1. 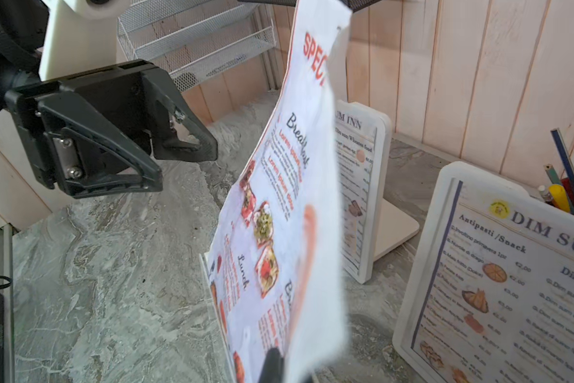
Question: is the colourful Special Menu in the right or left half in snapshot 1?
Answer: Right

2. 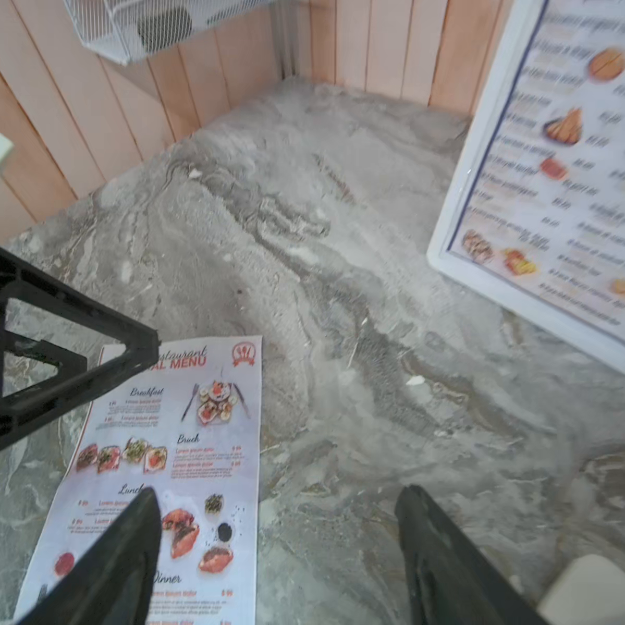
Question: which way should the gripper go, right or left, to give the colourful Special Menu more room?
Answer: Right

